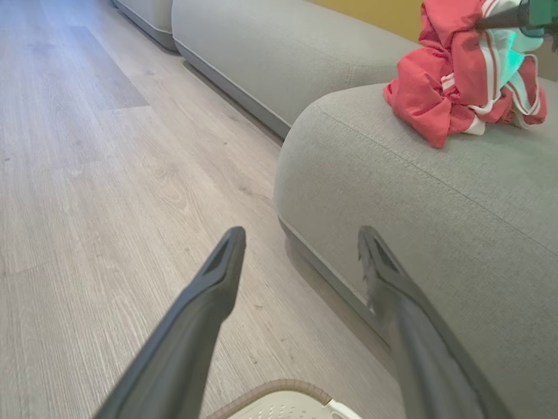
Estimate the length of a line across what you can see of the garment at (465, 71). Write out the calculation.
True span ≈ 18.4 cm
Endpoints: (397, 76), (536, 66)
Span in the image = √((536 - 397)² + (76 - 66)²) = 139 px
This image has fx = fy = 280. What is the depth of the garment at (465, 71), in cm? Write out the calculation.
Depth = focal length · true span / span in the image = 280 · 18.4 / 139 = 37.1 cm
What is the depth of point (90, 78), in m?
1.13
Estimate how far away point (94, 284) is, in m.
0.50
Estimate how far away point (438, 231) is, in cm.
32.6
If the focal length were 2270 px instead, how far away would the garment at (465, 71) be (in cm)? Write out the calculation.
Depth = focal length · true span / span in the image = 2270 · 18.4 / 139 = 300.5 cm
